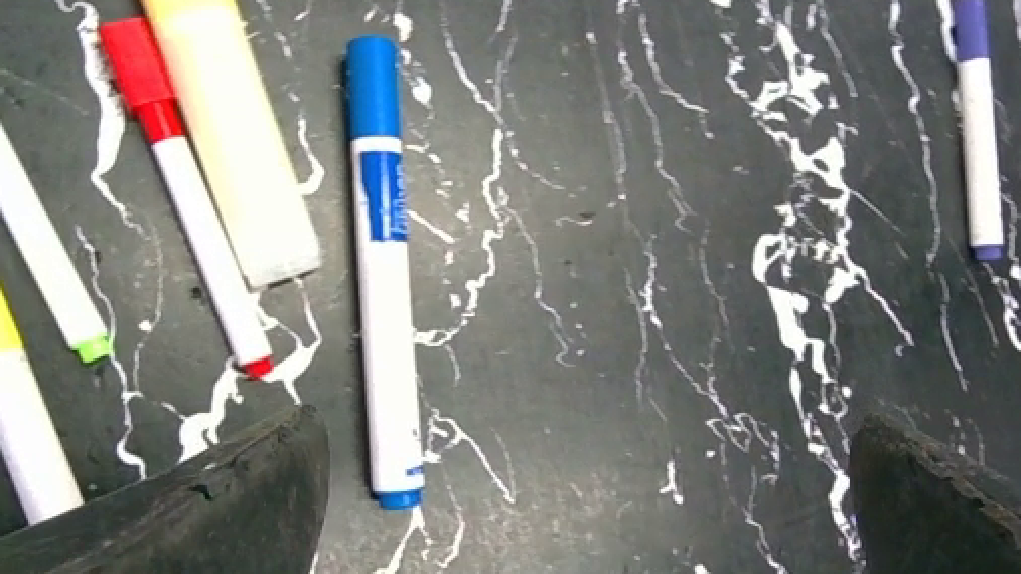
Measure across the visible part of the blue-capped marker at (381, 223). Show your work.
True size ≈ 14.3 cm
Edges: (370, 36), (398, 509)
Apparent size = √((398 - 370)² + (509 - 36)²) = 474 px
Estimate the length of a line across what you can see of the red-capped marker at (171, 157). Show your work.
True size ≈ 10.4 cm
Edges: (120, 21), (254, 377)
Apparent size = √((254 - 120)² + (377 - 21)²) = 380 px
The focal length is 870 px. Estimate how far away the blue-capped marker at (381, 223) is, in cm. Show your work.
Distance from the camera = focal length × true size / apparent size = 870 × 14.3 / 474 = 26.2 cm
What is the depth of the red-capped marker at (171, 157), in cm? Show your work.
Distance from the camera = focal length × true size / apparent size = 870 × 10.4 / 380 = 23.8 cm
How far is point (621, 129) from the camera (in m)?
0.32
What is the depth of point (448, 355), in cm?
28.5
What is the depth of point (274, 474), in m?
0.12
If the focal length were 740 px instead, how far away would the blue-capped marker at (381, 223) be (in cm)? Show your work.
Distance from the camera = focal length × true size / apparent size = 740 × 14.3 / 474 = 22.3 cm
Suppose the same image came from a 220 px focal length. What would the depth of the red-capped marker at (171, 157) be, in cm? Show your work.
Distance from the camera = focal length × true size / apparent size = 220 × 10.4 / 380 = 6.0 cm
